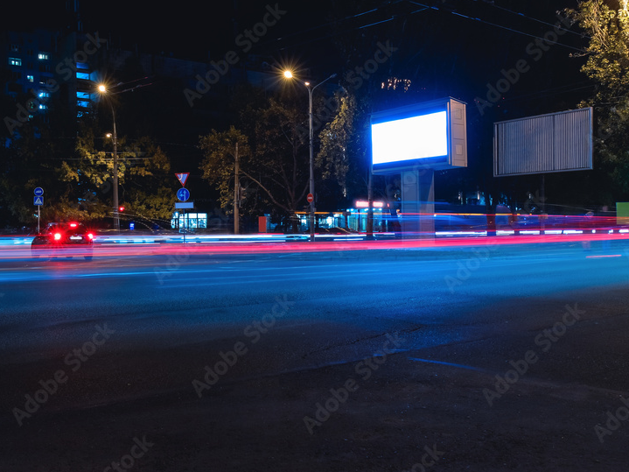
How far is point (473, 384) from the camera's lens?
18.5 ft

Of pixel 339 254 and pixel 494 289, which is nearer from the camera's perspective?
pixel 494 289

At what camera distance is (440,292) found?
38.8 ft

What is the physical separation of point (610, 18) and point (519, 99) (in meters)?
11.1

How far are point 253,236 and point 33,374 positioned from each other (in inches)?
1339

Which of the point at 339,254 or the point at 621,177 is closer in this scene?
the point at 339,254

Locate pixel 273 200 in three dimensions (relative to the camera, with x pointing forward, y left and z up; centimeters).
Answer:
(4757, 310, 269)

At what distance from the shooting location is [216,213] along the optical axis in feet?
211

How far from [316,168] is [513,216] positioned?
14.3m

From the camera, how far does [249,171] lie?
4635 centimetres

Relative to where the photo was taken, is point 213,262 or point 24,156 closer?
point 213,262

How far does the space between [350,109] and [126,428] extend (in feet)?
113

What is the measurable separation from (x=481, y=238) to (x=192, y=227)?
111 ft

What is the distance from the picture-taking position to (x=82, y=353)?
6680 millimetres

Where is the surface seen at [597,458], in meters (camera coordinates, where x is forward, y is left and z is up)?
(3.95, -1.71, -1.35)

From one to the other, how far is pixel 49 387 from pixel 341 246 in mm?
22383

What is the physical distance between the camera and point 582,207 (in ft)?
161

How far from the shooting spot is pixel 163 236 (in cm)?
4266

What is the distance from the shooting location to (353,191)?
39.4 metres

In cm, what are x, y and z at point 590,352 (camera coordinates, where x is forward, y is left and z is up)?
(703, -298, -126)

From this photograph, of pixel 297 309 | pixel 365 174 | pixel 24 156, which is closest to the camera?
pixel 297 309

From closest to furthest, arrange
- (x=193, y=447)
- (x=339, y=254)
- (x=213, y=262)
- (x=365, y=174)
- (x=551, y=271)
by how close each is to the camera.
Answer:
1. (x=193, y=447)
2. (x=551, y=271)
3. (x=213, y=262)
4. (x=339, y=254)
5. (x=365, y=174)

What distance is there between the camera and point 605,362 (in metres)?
6.56
